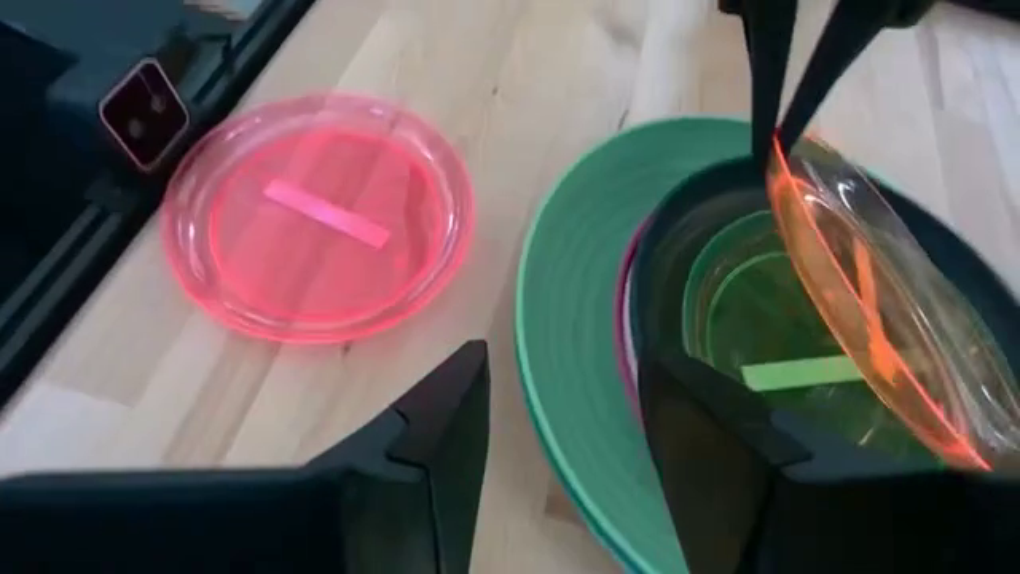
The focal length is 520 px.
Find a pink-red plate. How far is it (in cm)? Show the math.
Pixel: (319, 216)
Opposite edges: (161, 218), (472, 218)
Apparent size = 472 - 161 = 311 px
Physical size ≈ 16.3 cm
Distance = focal length × physical size / apparent size = 520 × 16.3 / 311 = 27.3 cm
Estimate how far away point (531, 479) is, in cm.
23.4
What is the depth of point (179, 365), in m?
0.235
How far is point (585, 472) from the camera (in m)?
0.190
